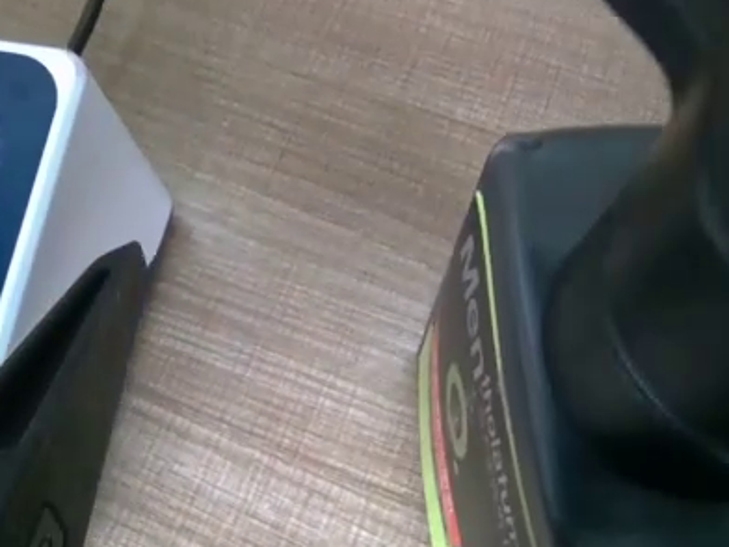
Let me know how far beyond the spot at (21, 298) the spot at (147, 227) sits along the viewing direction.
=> 54 mm
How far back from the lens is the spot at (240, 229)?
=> 187 mm
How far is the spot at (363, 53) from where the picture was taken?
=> 218 mm
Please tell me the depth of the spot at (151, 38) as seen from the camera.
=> 211 mm
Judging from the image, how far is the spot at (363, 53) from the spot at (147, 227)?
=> 103 mm
